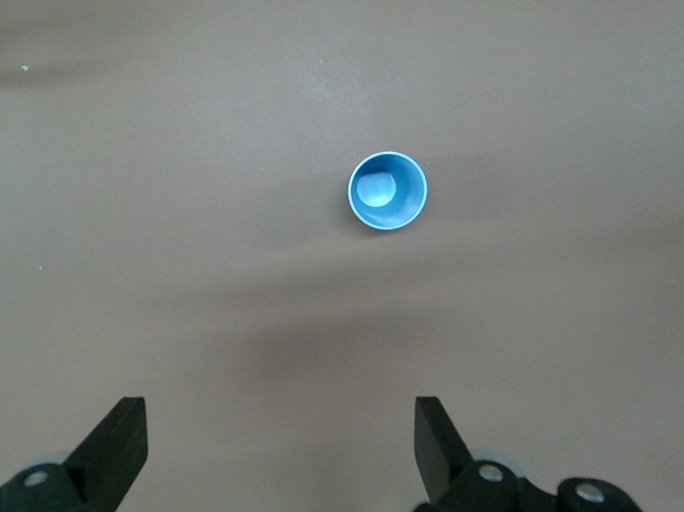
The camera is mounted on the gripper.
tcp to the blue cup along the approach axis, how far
Only counting the approach direction, the blue cup is forward of the fingertip plane by 41.2 cm.
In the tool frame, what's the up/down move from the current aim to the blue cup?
In the tool frame, the up-or-down offset from the tool line to the blue cup is 9.0 cm up.
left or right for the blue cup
To bring the tool in line with the blue cup, nudge it right.
